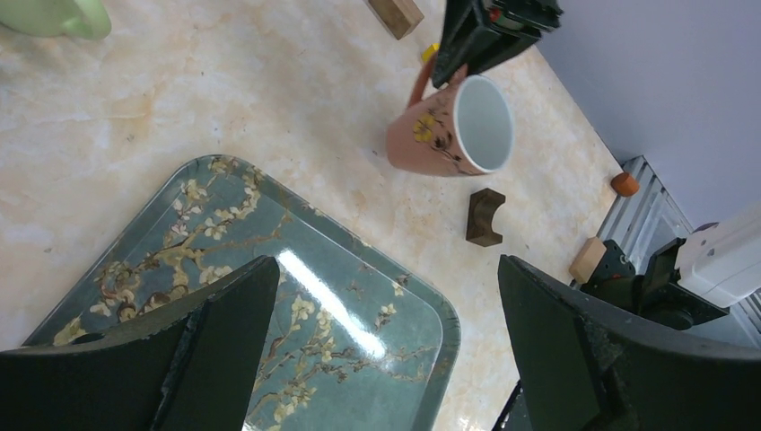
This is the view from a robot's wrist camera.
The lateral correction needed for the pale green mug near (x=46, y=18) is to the left.
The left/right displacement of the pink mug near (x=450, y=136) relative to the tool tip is 4.9 centimeters to the right.
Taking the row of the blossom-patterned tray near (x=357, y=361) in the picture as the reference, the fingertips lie above it.
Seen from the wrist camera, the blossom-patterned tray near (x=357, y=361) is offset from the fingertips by 2.7 centimeters to the left.
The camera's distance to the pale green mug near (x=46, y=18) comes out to 27.4 centimeters.
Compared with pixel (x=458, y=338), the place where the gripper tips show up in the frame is higher.
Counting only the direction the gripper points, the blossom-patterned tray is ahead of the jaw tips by 4.5 centimeters.
